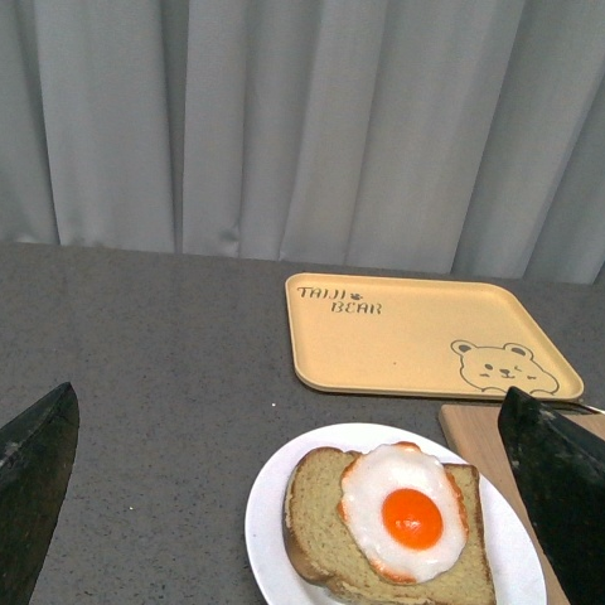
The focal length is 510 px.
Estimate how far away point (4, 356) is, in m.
0.534
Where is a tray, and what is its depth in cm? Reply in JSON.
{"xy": [367, 334], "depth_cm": 60.4}
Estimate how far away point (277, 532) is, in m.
0.353
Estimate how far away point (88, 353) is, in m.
0.545
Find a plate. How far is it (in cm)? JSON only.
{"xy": [271, 557], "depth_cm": 33.6}
